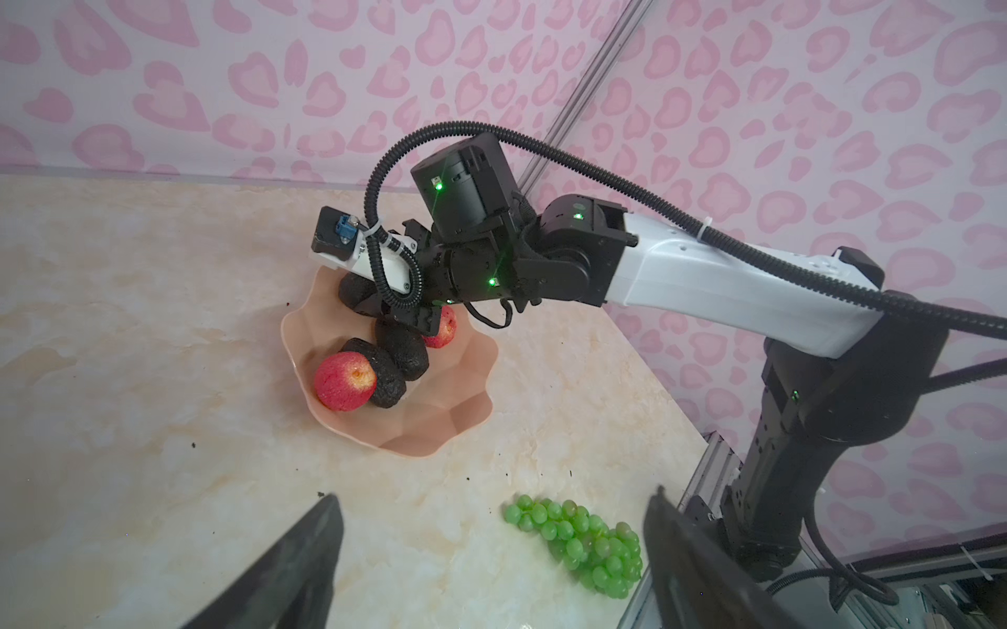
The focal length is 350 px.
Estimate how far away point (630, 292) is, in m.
0.265
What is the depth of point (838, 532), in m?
0.678
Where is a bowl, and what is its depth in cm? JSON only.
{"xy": [446, 404], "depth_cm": 43.7}
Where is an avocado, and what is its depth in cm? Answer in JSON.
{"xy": [389, 391], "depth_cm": 38.1}
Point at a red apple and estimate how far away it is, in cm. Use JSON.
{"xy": [344, 376], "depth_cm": 32.3}
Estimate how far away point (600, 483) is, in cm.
52.3
